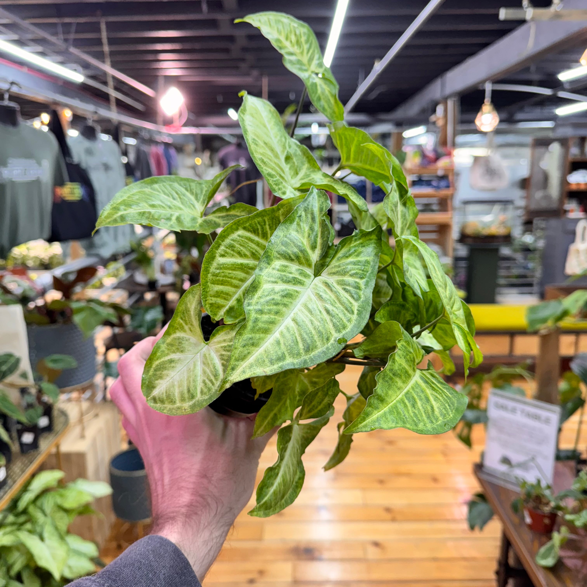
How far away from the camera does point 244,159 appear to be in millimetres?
5648

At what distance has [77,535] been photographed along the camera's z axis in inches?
87.7

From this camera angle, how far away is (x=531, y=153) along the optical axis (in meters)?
7.03

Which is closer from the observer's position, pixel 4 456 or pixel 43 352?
pixel 4 456

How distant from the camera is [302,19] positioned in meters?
4.12

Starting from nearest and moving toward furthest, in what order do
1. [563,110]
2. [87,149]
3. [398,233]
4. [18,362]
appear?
[398,233]
[18,362]
[87,149]
[563,110]

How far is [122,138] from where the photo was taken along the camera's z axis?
3.76 m

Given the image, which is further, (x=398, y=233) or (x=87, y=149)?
(x=87, y=149)

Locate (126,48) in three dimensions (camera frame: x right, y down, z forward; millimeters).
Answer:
(-1703, -2503, 4973)

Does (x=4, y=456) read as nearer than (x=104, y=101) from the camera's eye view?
Yes

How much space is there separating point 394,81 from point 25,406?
21.2ft

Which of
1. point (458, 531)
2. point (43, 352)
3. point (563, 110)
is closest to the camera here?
point (43, 352)

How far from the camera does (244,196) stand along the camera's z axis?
197 inches

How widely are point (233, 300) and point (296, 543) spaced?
2.27 m

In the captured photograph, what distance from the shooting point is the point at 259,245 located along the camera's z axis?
20.4 inches

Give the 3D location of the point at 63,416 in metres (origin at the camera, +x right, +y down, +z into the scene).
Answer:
(-0.92, 0.49, 1.96)

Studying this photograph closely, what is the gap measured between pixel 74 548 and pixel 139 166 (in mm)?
3247

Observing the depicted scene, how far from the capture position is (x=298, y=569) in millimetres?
2238

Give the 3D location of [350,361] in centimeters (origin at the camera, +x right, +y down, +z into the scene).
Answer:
(7, 8, 59)

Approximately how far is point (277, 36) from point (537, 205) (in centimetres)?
731

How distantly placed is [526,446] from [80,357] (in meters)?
1.80

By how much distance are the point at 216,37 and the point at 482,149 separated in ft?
13.9

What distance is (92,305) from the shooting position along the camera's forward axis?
6.77 feet
